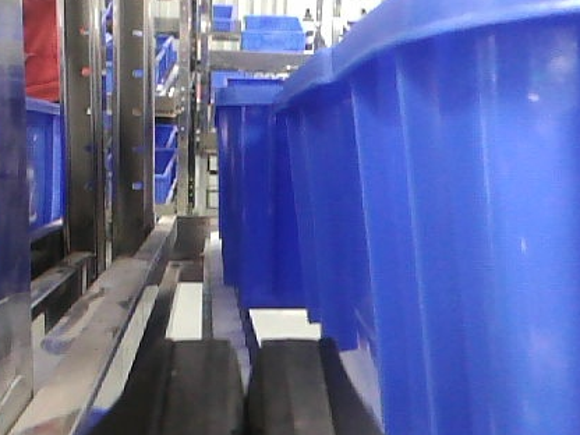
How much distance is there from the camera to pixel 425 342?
200mm

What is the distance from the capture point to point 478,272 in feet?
0.567

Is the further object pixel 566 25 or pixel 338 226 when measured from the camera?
pixel 338 226

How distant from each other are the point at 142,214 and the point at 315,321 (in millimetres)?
563

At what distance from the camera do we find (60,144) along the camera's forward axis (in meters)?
0.799

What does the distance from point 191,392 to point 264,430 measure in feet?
0.038

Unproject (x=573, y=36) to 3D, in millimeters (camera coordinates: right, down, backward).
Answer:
(59, -38, -148)

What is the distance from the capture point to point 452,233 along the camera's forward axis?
0.585 ft

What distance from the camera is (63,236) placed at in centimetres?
80.9

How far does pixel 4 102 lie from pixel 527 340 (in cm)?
16.9

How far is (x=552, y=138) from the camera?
0.515ft

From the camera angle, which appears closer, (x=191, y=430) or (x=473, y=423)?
(x=191, y=430)

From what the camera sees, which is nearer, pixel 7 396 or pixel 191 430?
pixel 191 430

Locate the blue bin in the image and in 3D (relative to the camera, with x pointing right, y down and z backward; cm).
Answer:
[529,230], at (5.4, 0.3, -16.4)

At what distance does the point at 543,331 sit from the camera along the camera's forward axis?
17.0cm

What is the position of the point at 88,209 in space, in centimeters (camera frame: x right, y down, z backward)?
(-24.6, -0.9, -82.6)

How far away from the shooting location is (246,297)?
1.720 ft

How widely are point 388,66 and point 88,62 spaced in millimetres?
688
